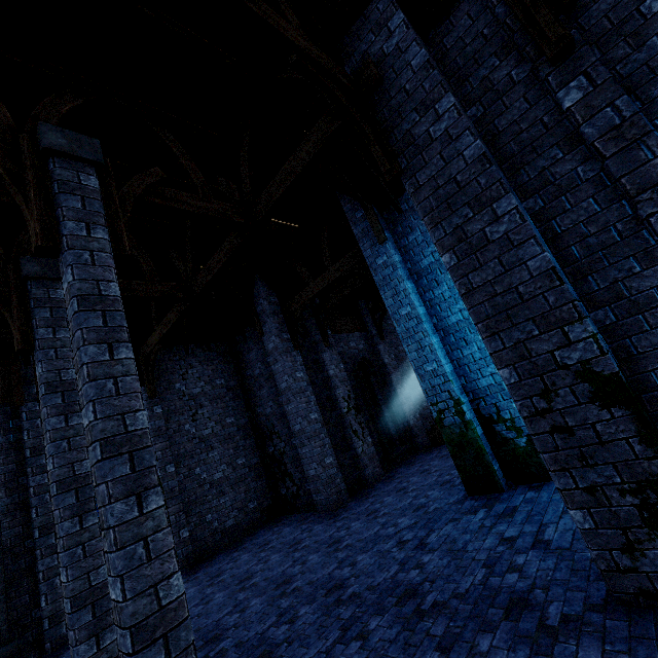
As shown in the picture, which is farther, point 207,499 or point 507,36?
point 207,499

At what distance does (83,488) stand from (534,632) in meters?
6.34

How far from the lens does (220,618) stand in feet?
19.6

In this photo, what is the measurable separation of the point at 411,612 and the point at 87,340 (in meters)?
5.09

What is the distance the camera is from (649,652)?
8.68 feet

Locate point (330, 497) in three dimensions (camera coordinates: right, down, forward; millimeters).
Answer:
(48, 5209, 10195)

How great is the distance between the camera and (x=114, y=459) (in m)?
3.25

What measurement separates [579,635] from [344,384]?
10023mm

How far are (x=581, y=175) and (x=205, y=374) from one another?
12323 millimetres

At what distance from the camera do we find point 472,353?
7.39 meters

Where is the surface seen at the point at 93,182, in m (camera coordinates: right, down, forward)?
(-3.14, -1.95, 4.38)

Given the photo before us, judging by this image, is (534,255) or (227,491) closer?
(534,255)

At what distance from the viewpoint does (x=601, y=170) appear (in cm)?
349

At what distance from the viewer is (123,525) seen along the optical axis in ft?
10.1

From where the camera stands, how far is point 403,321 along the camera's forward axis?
26.9ft

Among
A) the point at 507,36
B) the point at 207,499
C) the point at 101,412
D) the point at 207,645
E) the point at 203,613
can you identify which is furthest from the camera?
the point at 207,499

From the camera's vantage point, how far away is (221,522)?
10867 millimetres

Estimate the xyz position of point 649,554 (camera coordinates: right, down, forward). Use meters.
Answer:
(2.93, 2.06, 3.01)

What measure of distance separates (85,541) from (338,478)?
23.4 feet

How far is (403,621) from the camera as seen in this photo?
13.4 ft

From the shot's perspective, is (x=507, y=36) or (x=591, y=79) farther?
(x=507, y=36)

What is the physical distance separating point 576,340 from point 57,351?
25.6 ft

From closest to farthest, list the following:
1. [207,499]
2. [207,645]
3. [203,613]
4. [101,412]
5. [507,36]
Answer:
[101,412] → [507,36] → [207,645] → [203,613] → [207,499]
